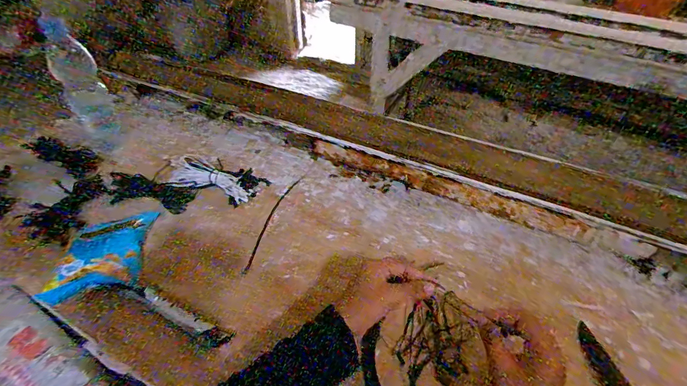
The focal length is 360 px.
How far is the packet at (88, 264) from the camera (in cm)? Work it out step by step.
Edges: (33, 296), (159, 213)
True size: about 20.8 cm
Size in the image = sqrt((159 - 33)^2 + (296 - 213)^2) = 151 px
Depth = focal length * true size / size in the image = 360 * 20.8 / 151 = 49.6 cm
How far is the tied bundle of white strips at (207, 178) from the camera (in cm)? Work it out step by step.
Edges: (172, 171), (251, 193)
True size: about 13.7 cm
Size in the image = sqrt((251 - 172)^2 + (193 - 171)^2) = 82 px
Depth = focal length * true size / size in the image = 360 * 13.7 / 82 = 60.1 cm
